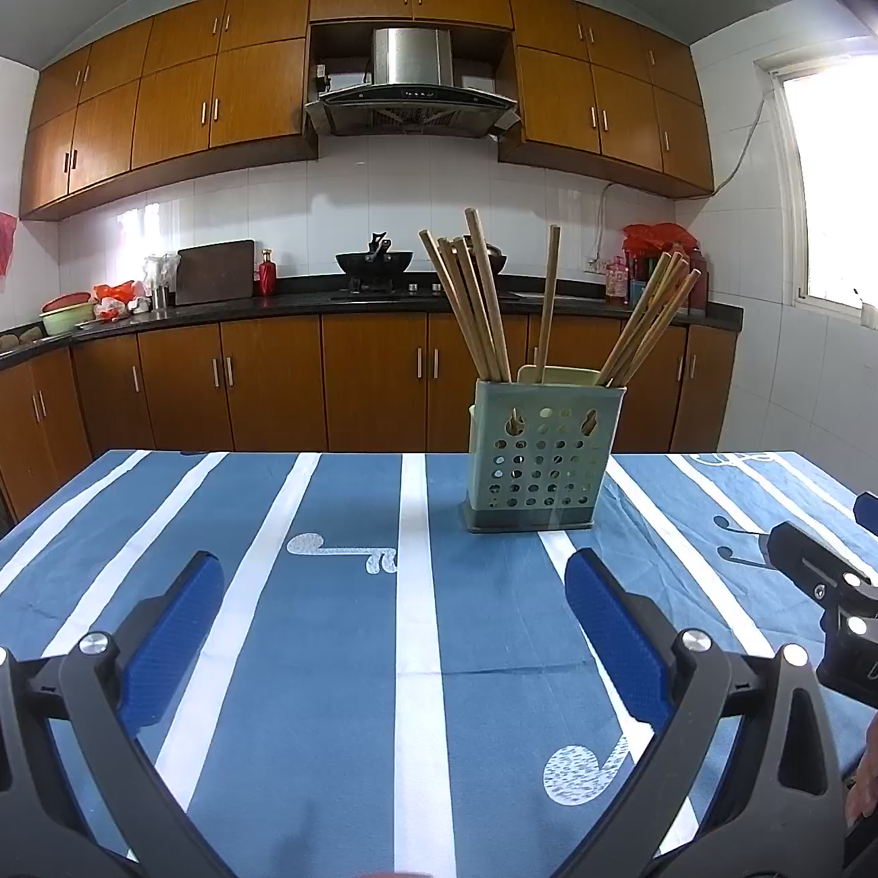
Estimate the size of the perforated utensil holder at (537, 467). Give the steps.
Real size ≈ 15.5 cm
Edges: (537, 530), (551, 366)
Size in the image = √((551 - 537)² + (530 - 366)²) = 165 px
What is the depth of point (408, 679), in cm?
22.5
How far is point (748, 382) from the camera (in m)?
1.42
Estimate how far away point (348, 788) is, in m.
0.15
